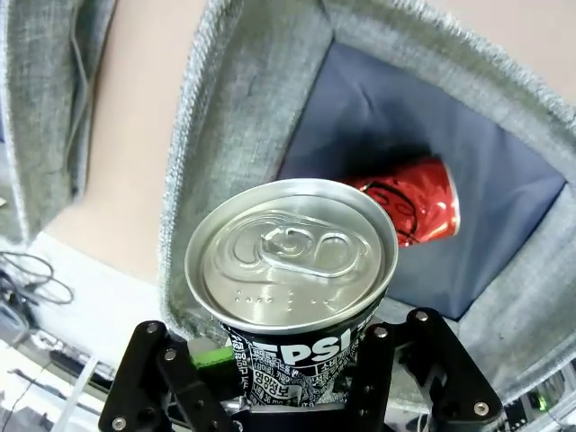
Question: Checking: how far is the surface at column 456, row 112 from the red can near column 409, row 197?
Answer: 6.4 cm

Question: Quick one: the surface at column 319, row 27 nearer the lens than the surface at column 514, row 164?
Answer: Yes

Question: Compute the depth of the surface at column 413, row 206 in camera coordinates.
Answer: 17.4 cm

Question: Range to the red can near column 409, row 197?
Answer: 17.3 cm

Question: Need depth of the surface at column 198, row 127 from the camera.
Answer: 12.4 cm

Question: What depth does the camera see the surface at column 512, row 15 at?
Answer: 14.0 cm

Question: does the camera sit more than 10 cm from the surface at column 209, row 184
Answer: Yes

